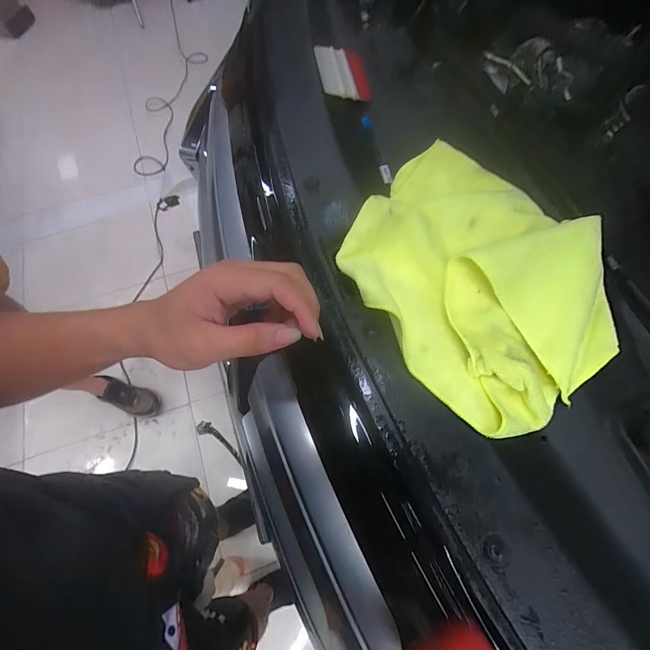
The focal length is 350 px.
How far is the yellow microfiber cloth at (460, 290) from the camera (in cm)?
35.2
